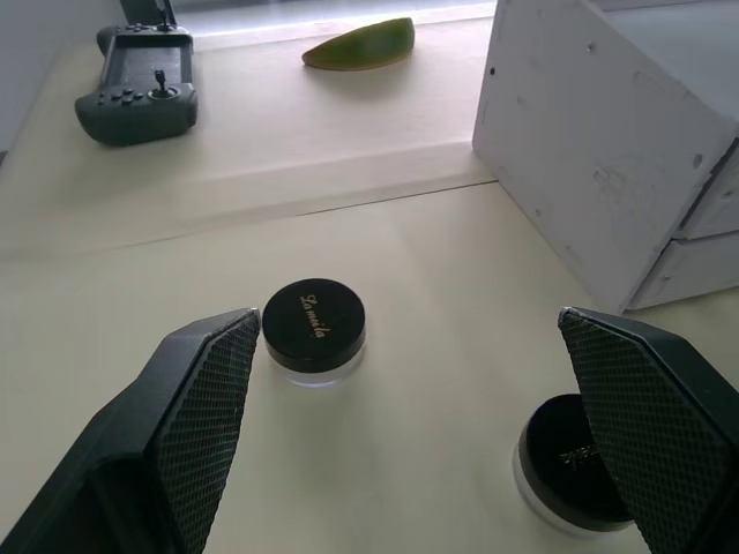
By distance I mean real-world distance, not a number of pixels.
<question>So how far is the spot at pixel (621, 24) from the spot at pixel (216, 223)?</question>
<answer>27.5 centimetres</answer>
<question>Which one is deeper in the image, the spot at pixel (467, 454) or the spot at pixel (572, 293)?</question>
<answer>The spot at pixel (572, 293)</answer>
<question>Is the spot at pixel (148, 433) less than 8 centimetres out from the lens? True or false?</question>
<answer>True</answer>
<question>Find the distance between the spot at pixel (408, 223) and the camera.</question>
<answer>31.8 centimetres</answer>
